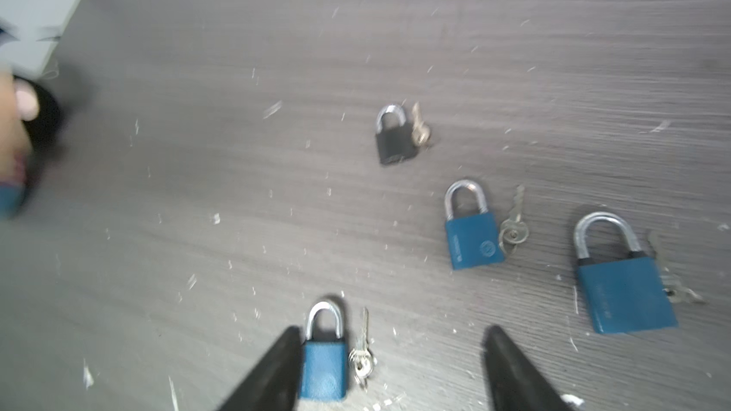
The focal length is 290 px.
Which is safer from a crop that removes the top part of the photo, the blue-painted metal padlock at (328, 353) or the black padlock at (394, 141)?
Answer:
The blue-painted metal padlock.
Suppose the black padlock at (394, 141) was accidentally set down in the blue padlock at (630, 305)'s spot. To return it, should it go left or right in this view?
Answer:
Left.
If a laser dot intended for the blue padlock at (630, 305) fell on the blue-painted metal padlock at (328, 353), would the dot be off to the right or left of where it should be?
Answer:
Left.
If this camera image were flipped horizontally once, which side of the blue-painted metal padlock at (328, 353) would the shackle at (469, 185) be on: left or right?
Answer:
Left.
